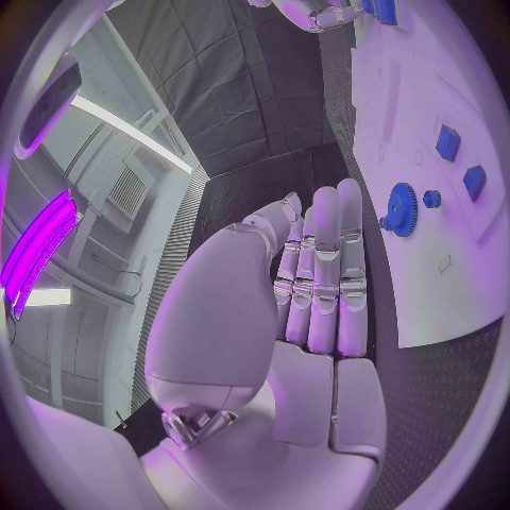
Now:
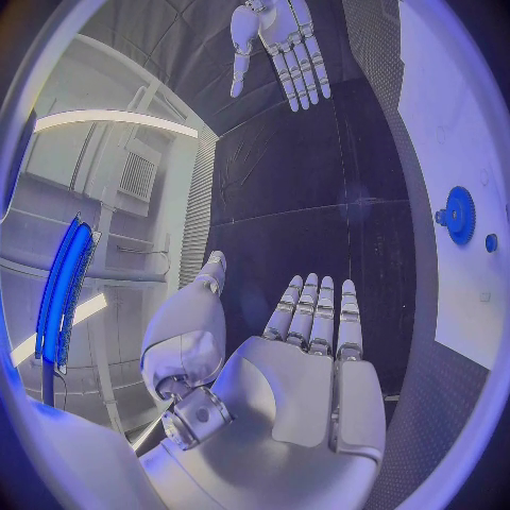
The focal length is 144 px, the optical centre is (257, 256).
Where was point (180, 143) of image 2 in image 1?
[173, 176]
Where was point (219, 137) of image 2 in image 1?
[210, 178]
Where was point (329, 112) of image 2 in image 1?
[307, 170]
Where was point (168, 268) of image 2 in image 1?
[138, 291]
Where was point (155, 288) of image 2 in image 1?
[122, 307]
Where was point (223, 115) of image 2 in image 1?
[216, 159]
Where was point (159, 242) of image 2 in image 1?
[135, 263]
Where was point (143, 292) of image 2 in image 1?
[109, 309]
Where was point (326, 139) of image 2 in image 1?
[302, 193]
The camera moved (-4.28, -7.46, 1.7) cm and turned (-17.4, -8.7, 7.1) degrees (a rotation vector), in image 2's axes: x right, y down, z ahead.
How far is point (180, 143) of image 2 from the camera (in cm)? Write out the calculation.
Match in image 1: (173, 176)
Lens distortion: too large to triangulate
Estimated depth ≈ 173.3 cm
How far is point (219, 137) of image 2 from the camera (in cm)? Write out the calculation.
Match in image 1: (210, 178)
Lens distortion: too large to triangulate
Estimated depth ≈ 123.0 cm
